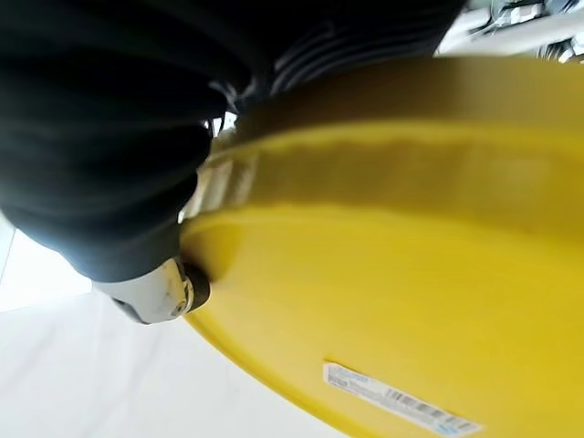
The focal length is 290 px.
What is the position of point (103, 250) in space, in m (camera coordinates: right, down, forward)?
(-0.039, 0.004, 0.064)

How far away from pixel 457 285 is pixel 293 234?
0.042 metres

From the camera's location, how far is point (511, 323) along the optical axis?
0.074 metres

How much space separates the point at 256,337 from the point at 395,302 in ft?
0.284

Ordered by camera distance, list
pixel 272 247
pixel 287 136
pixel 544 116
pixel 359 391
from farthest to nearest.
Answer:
pixel 359 391
pixel 272 247
pixel 287 136
pixel 544 116

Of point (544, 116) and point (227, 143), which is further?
point (227, 143)

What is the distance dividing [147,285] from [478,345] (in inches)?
3.92

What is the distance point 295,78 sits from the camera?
0.239 ft

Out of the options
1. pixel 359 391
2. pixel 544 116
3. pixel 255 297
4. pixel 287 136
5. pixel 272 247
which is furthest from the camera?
pixel 359 391

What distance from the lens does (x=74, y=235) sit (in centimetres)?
6.1

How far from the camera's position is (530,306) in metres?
0.067

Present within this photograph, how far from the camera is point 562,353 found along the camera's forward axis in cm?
7.2

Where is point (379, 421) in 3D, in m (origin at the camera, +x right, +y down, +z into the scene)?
(0.062, 0.115, 0.176)

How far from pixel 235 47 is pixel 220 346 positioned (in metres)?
0.161

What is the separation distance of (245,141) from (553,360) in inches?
4.00

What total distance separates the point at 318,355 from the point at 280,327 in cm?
2.5

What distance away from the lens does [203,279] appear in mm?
116

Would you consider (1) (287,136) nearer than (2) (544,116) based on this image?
No

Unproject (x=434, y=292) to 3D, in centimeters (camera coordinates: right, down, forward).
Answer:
(4.2, 1.6, 7.6)

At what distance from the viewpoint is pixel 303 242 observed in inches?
3.14

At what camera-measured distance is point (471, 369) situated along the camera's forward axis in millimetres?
99

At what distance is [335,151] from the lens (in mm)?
60

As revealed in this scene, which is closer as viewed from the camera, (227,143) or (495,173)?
(495,173)
